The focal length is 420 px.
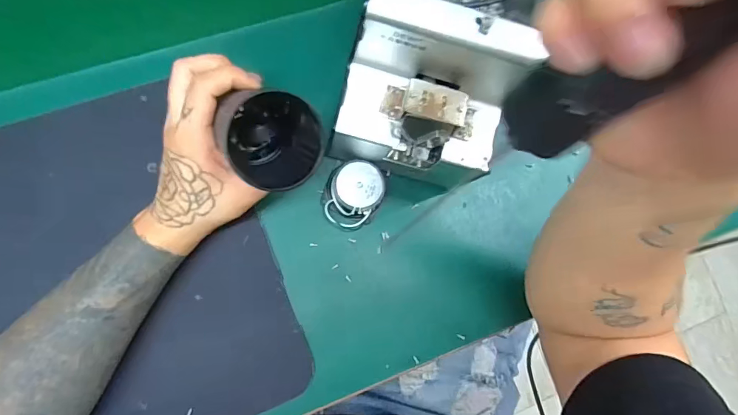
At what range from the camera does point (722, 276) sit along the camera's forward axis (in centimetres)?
129.6

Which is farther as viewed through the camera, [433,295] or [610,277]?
[433,295]

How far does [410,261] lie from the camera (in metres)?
0.40

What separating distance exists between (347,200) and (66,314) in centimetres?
22.0

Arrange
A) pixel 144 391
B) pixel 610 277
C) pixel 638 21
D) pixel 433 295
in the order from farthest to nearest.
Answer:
pixel 433 295, pixel 144 391, pixel 610 277, pixel 638 21

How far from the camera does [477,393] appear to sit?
503 mm

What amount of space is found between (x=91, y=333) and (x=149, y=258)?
2.46 inches

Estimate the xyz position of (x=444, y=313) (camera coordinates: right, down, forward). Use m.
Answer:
(0.069, 0.098, 0.392)

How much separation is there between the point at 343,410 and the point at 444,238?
0.727ft

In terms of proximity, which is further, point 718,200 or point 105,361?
point 105,361

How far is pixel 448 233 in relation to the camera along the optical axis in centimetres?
40.6

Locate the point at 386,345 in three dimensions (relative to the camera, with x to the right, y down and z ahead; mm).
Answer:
(15, 124, 377)

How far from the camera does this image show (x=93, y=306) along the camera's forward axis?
28.5 cm

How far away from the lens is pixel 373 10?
0.861ft

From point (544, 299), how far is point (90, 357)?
32.8 centimetres

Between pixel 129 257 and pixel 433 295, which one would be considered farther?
pixel 433 295

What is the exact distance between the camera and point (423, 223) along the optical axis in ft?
1.32

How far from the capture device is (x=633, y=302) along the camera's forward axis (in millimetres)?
259

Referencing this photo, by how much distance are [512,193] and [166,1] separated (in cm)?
93.6

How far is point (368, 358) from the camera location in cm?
37.3

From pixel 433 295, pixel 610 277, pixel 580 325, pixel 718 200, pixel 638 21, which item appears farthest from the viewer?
pixel 433 295

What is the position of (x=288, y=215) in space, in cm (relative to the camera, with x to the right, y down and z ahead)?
(-7.2, 0.8, 37.6)

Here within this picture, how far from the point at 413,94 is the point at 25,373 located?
0.32 meters
